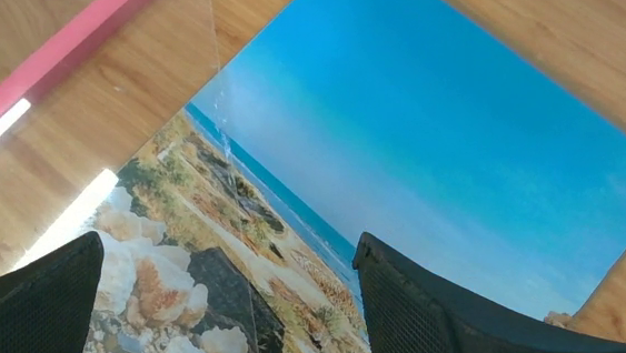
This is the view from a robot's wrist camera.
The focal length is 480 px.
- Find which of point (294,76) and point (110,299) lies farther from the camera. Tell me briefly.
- Looks like point (294,76).
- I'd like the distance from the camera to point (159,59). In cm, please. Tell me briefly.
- Its depth is about 36.9 cm.
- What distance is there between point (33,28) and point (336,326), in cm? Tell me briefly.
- 33.5 cm or so.
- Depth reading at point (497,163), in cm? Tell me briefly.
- 36.6 cm or so.
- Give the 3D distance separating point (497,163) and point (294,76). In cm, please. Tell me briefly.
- approx 16.2 cm
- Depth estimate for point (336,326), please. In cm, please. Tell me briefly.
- The depth is 32.6 cm.
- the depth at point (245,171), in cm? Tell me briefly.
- It's 34.8 cm away.
